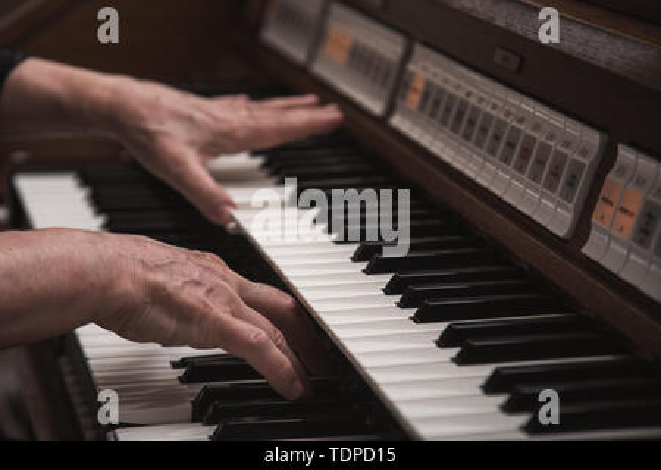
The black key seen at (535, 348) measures 12 mm across.
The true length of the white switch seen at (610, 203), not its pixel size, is 59 mm.
